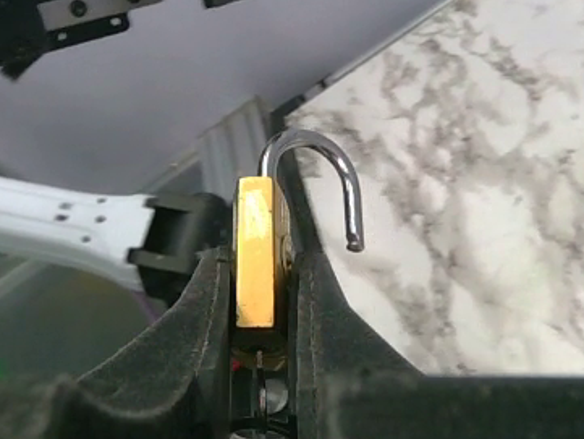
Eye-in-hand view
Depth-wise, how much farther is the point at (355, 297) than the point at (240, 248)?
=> 0.413 meters
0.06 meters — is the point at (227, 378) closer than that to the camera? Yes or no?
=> No
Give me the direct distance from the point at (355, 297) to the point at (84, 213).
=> 0.227 meters
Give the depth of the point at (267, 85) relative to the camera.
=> 0.756 meters
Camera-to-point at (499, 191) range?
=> 0.503 meters
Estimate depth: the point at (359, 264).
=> 0.548 meters
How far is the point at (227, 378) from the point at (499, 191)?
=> 0.451 meters
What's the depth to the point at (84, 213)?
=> 0.490 meters
